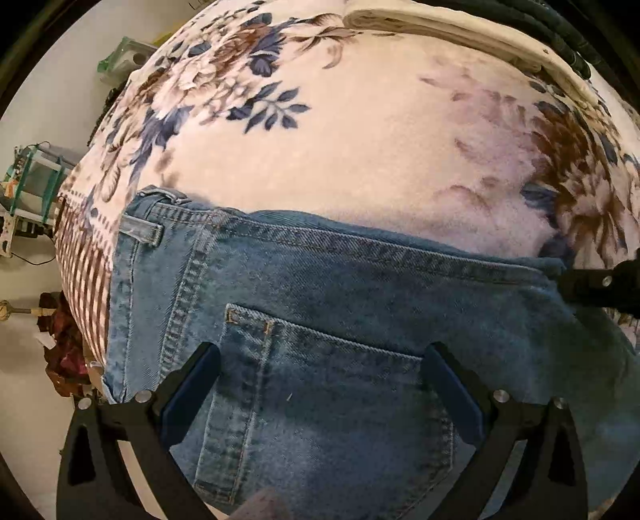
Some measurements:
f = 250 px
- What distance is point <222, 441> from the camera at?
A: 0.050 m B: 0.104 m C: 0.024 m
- B: 0.104 m
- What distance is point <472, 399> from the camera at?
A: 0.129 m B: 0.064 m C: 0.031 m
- B: 0.064 m
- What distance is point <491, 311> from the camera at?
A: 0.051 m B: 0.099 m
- B: 0.099 m
